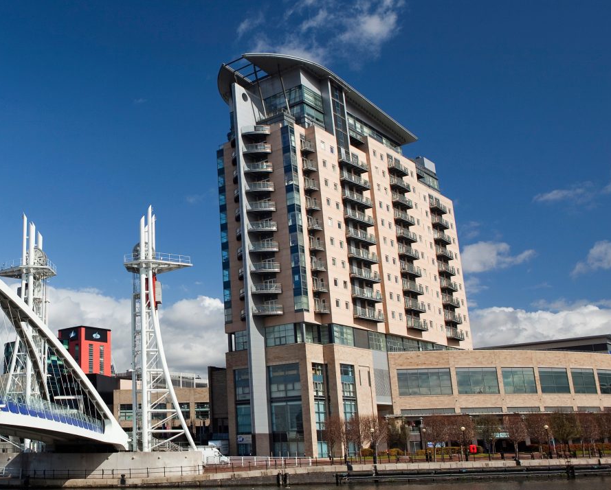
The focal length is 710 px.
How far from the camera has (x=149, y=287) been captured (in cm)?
7576

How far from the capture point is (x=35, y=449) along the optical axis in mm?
78083

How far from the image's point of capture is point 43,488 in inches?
2570

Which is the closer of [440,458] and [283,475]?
[283,475]

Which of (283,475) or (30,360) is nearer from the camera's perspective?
(283,475)

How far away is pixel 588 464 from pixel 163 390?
1649 inches

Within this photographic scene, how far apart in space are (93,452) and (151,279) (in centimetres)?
1833

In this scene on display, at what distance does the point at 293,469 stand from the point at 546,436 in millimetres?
31037

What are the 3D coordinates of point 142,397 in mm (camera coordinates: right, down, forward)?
(-16733, 15638, 73185)

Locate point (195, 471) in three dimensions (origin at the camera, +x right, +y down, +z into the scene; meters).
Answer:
(-10.10, 20.80, 65.46)

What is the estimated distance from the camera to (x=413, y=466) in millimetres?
64405

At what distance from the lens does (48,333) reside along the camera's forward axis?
63.1 meters

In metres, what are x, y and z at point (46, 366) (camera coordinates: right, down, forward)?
(-26.91, 12.67, 73.98)

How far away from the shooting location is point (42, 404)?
61924mm

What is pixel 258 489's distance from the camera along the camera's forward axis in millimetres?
56833

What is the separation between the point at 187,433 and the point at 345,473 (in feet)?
66.4

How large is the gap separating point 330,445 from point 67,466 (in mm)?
28184

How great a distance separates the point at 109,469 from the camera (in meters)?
67.0

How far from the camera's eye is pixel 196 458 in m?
67.1

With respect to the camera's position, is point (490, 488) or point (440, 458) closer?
point (490, 488)

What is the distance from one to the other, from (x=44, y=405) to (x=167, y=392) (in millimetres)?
15213
